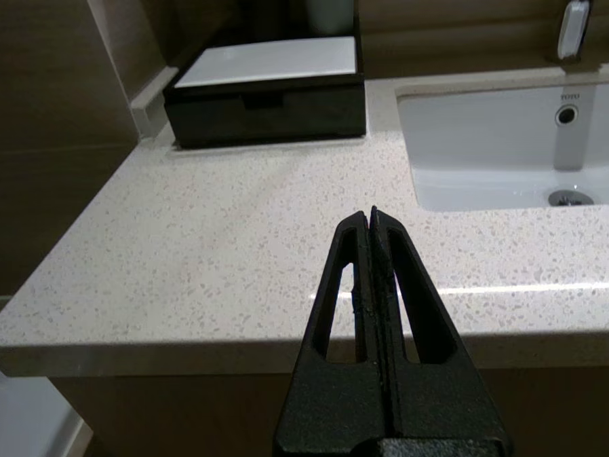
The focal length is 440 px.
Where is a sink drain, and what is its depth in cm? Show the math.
Location: (572, 195)
Edge pixels: (548, 198), (591, 198)
Size in pixels = 591 - 548 = 43 px
Real size ≈ 5.7 cm
Depth = focal length × real size / size in pixels = 440 × 5.7 / 43 = 58.3 cm
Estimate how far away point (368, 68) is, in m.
0.66
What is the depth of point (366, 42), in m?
0.67
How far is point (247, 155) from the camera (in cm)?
48.0
